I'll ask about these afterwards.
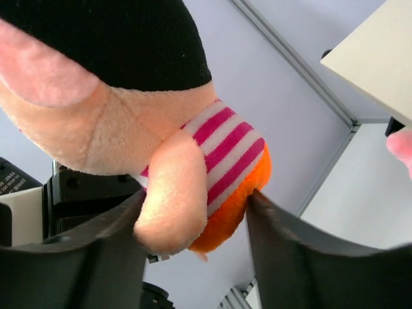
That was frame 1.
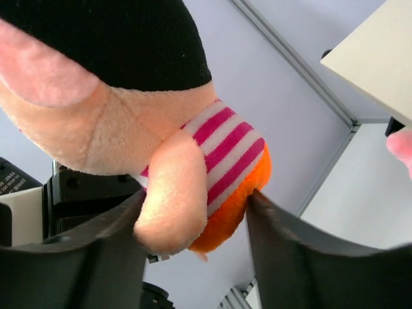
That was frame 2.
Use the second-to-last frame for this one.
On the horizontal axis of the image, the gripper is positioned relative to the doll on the right.
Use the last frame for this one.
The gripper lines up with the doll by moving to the left.
